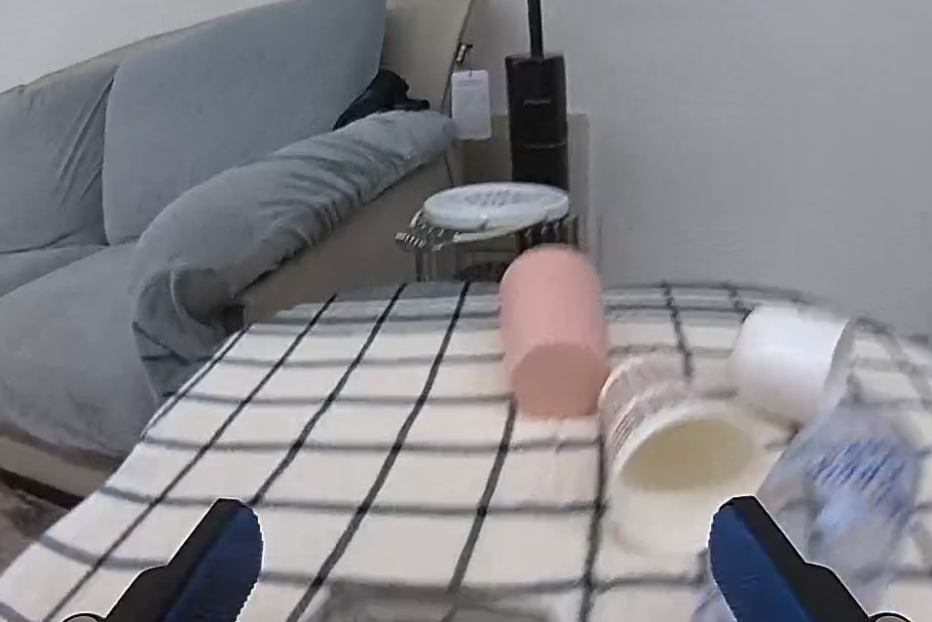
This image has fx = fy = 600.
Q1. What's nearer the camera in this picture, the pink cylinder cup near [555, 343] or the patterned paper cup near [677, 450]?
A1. The patterned paper cup is nearer.

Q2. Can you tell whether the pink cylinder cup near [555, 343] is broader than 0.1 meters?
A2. no

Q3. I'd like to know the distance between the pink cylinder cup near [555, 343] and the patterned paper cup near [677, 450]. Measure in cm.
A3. That's roughly 10.8 centimeters.

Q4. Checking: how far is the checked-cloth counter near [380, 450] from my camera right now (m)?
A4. The camera is 0.337 meters from the checked-cloth counter near [380, 450].

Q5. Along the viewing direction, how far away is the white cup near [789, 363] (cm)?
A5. Approximately 30.2 centimeters.

